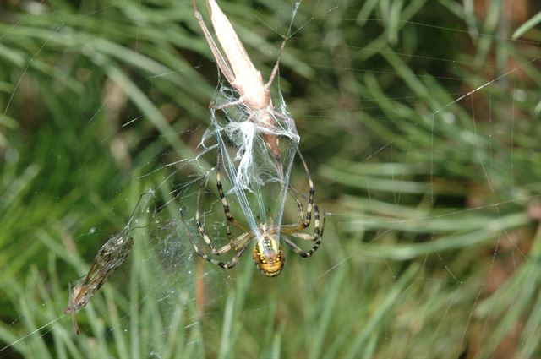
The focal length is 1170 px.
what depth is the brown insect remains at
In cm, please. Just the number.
23.1
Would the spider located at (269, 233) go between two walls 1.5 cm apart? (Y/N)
N
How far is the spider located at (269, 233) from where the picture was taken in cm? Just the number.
27.3
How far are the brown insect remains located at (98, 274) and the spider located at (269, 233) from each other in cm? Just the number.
5.4
